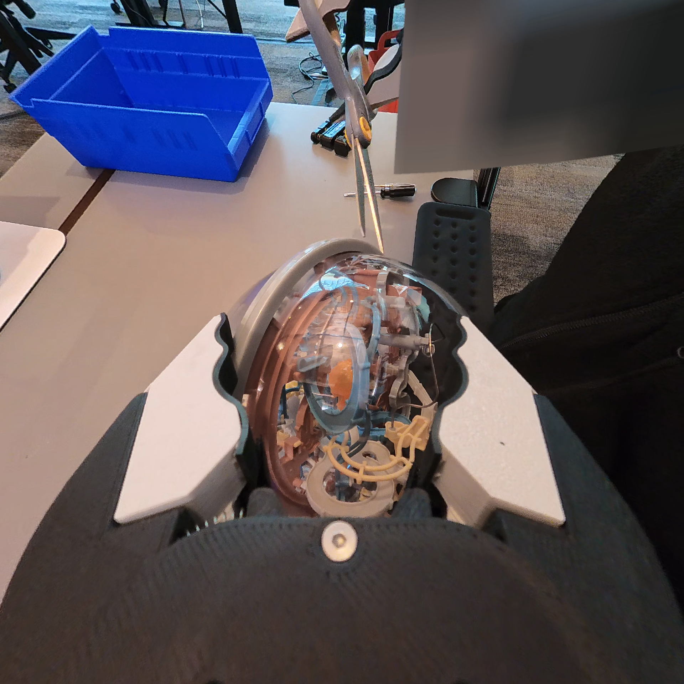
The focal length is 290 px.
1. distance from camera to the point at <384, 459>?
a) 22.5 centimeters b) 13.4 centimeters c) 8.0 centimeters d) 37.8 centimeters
b) 13.4 centimeters
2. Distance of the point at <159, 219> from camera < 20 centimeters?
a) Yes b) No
b) No
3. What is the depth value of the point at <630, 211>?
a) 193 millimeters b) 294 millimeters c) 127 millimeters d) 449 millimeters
a) 193 millimeters
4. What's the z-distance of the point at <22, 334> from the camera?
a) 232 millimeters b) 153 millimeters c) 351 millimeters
c) 351 millimeters
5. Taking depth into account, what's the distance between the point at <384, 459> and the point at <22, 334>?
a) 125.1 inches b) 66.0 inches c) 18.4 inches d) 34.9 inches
c) 18.4 inches
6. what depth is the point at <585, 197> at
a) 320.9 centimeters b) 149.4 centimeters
b) 149.4 centimeters
